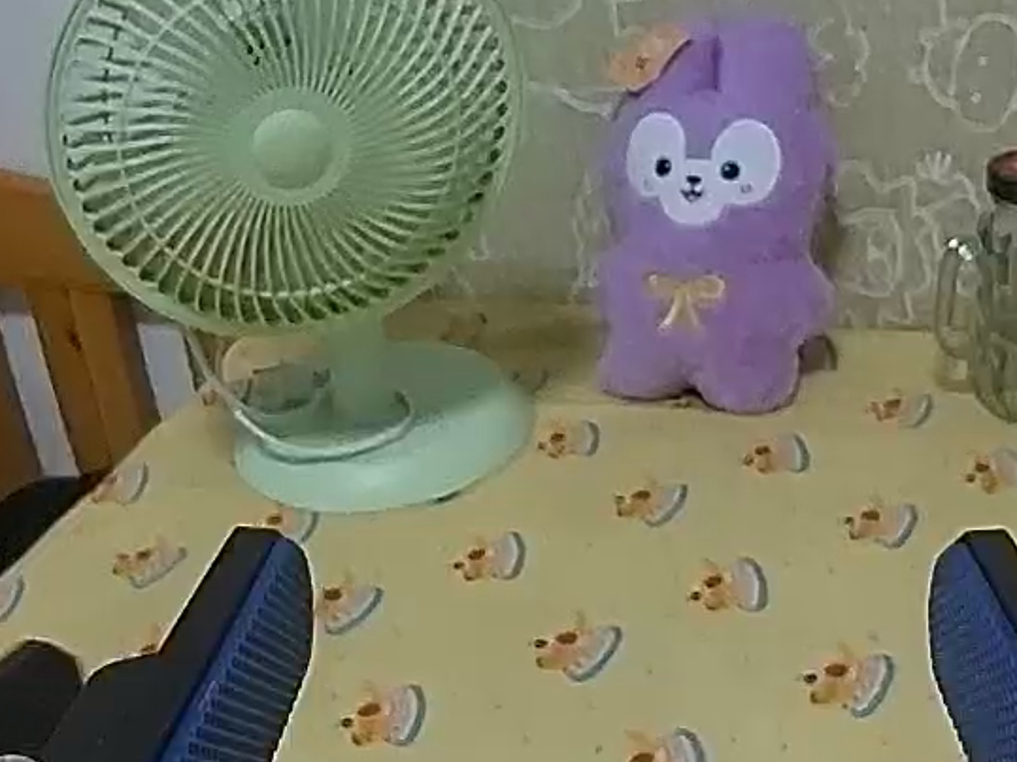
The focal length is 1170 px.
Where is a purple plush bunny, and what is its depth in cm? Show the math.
Position in the image: (716, 293)
Endpoints: (716, 21), (716, 406)
Size in pixels = 406 - 21 = 385 px
Real size ≈ 22.6 cm
Depth = focal length * real size / size in pixels = 1170 * 22.6 / 385 = 68.7 cm
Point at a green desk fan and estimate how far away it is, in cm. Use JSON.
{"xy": [285, 89], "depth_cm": 47.2}
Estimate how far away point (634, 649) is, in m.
0.48
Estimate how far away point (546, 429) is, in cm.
66.2
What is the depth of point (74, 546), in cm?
56.1
